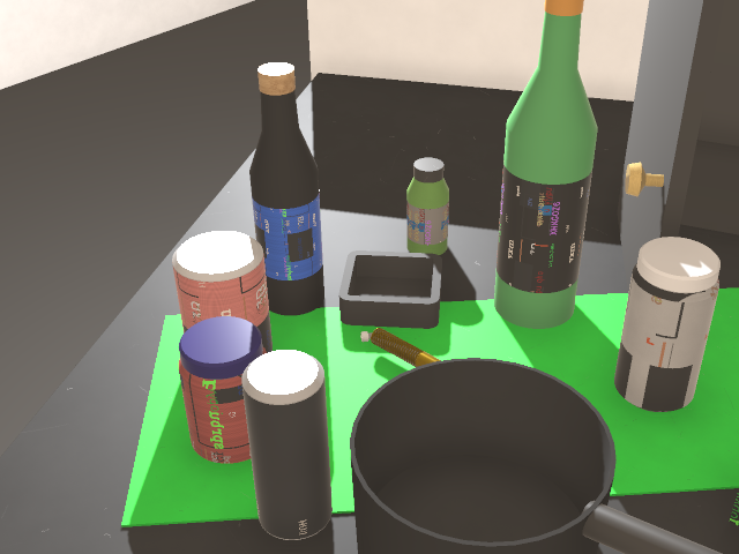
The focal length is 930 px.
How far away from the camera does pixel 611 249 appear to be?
0.962m

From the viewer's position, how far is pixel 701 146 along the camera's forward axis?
113.5 centimetres

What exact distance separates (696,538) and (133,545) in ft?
1.299

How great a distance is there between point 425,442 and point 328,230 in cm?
36.5

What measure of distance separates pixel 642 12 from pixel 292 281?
0.662m

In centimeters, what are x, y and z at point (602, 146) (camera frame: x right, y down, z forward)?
(29.4, -16.6, 116.5)

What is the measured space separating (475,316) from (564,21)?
28.5 cm

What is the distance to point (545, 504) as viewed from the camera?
668mm

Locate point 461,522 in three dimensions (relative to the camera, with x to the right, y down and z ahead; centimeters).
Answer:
(6.5, 17.4, 65.7)

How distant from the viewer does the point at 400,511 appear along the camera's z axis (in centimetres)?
66.6

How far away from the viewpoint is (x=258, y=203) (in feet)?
2.681

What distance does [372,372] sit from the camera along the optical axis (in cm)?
80.2

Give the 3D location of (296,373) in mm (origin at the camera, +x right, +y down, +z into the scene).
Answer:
(-47, 62, 594)

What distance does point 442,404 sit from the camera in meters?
0.682

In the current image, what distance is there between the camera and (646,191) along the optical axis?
822mm

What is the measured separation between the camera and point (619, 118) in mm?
1234

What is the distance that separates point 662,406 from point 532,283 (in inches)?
6.16
